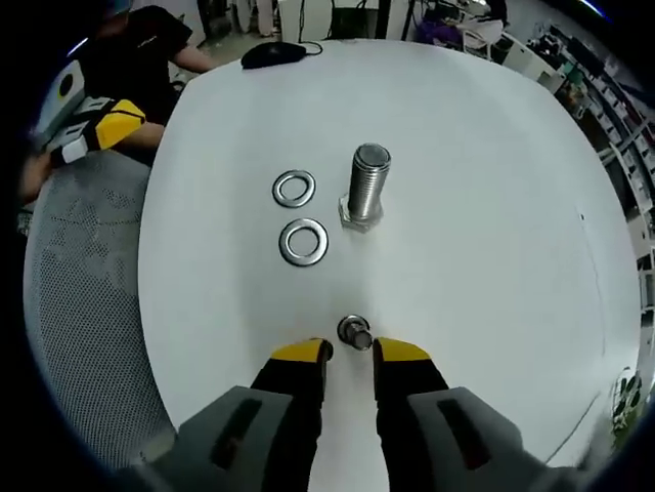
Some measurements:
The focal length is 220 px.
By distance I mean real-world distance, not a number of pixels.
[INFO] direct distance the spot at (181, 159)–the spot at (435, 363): 32 centimeters
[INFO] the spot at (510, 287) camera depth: 15 centimeters
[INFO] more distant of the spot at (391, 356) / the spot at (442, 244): the spot at (442, 244)
